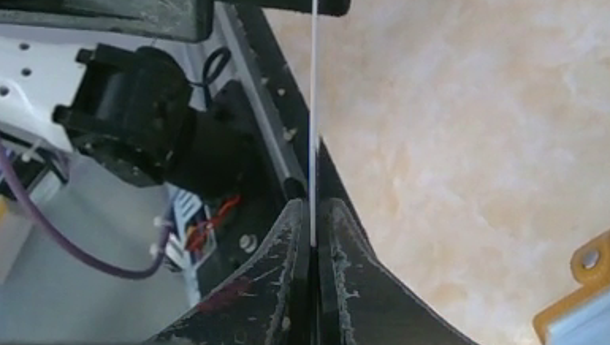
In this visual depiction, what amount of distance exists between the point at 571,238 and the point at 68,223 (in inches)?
23.73

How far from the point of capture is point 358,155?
47.8 cm

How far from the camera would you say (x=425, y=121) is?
442 millimetres

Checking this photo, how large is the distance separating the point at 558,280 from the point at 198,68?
463 millimetres

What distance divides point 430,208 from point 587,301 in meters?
0.122

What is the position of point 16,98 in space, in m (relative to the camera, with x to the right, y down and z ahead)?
(-0.195, -0.050, 0.469)

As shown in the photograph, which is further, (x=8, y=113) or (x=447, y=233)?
(x=8, y=113)

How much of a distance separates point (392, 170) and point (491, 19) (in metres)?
0.117

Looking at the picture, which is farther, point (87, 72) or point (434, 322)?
point (87, 72)

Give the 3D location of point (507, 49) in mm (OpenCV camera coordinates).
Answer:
(125, -75, 411)

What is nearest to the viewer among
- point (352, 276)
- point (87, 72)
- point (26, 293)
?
point (352, 276)

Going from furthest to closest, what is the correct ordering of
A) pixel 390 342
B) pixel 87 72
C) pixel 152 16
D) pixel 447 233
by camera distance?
pixel 87 72 > pixel 447 233 > pixel 152 16 > pixel 390 342

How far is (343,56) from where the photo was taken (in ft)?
1.759

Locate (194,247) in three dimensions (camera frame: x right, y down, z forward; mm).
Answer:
(-90, 61, 574)

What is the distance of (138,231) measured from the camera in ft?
2.184

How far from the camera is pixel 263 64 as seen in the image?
63.0 centimetres

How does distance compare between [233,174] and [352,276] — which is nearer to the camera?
[352,276]

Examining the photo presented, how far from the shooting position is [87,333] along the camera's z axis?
26.05 inches

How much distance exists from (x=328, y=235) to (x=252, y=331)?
0.130 feet

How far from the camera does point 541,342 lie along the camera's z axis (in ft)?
1.083

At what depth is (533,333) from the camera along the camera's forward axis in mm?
335

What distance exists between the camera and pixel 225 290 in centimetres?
9.5

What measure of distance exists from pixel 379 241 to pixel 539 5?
176 millimetres
